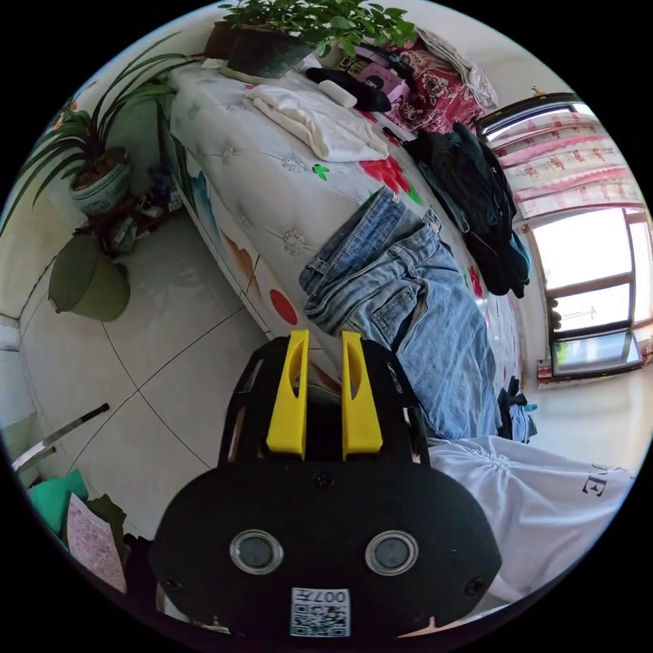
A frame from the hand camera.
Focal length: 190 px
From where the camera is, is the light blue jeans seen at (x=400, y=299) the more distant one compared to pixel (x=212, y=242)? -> no
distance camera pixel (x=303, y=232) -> Pixel (x=303, y=232) sits about 8.1 in away.
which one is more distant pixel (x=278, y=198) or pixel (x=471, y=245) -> That's pixel (x=471, y=245).
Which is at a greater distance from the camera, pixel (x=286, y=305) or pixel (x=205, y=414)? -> I think pixel (x=205, y=414).
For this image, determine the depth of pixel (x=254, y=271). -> Close to 14.5 in.
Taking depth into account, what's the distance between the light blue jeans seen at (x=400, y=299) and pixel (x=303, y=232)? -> Around 5.4 in, point to point.
